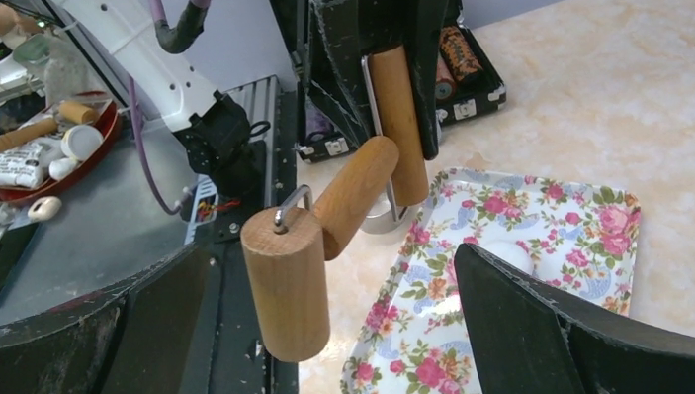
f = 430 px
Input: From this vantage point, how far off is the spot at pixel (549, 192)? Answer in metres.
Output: Somewhere near 0.475m.
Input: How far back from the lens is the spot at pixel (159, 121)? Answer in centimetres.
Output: Roughly 84.8cm from the viewpoint.
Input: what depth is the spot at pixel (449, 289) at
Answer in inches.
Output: Somewhere near 17.1in.
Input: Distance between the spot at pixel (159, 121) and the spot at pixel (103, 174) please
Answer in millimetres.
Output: Best guess: 150mm.
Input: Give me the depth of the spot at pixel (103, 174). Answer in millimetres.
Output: 782mm from the camera.
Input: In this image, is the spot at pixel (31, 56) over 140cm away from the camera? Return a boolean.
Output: False
